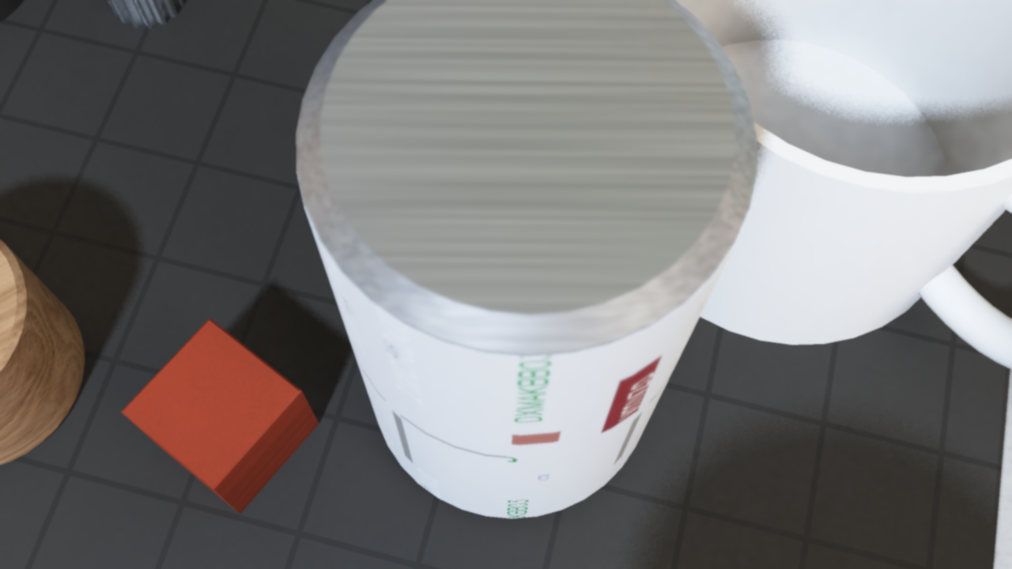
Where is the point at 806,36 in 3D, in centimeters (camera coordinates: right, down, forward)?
(8.2, -6.7, 29.9)

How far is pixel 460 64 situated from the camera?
6.20 inches

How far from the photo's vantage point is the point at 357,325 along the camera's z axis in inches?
6.65

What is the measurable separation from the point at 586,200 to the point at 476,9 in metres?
0.04

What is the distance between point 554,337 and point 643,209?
0.070ft

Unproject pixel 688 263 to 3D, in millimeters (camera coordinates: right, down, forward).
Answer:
(24, -3, 147)

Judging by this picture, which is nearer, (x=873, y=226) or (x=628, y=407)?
(x=628, y=407)

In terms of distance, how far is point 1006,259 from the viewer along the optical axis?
282mm

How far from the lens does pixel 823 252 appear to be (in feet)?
0.73

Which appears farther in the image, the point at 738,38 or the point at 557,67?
the point at 738,38

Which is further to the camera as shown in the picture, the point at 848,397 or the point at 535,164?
the point at 848,397

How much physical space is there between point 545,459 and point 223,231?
0.12 m

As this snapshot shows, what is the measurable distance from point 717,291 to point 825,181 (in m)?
0.06

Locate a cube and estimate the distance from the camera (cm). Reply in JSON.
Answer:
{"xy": [223, 415], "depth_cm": 23.5}

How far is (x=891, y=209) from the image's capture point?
0.667 ft

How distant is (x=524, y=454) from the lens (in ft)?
0.64

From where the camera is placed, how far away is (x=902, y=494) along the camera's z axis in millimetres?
258

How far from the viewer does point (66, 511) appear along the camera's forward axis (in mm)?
253
